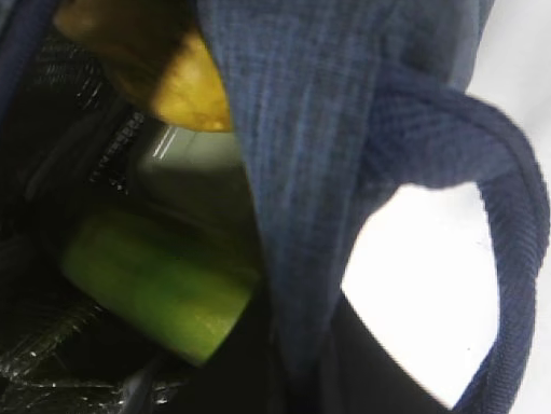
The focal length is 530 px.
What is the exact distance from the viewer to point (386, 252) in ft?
0.95

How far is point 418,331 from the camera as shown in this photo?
296 mm

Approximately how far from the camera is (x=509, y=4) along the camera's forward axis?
0.839 ft

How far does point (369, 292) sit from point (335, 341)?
215mm

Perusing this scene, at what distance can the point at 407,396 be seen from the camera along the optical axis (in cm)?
7.2

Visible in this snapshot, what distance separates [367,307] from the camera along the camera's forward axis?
29.8cm

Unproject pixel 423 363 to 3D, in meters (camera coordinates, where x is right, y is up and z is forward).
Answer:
(0.084, -0.089, 0.300)

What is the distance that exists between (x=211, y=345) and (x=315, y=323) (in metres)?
0.07

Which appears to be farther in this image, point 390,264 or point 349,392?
point 390,264

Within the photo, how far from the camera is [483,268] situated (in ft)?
0.93

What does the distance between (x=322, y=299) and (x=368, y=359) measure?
17 mm

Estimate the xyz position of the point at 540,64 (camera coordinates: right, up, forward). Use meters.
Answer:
(0.133, 0.072, 0.260)

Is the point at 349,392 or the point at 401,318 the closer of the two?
the point at 349,392

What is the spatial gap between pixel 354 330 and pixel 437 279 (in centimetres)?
21.4

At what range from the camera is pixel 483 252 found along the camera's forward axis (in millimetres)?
283

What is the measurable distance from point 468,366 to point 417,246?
7.5 centimetres

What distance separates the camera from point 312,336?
0.09m

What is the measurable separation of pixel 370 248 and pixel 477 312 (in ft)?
0.22

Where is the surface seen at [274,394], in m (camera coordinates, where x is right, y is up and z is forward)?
(0.000, -0.026, 0.075)

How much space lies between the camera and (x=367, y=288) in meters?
0.30
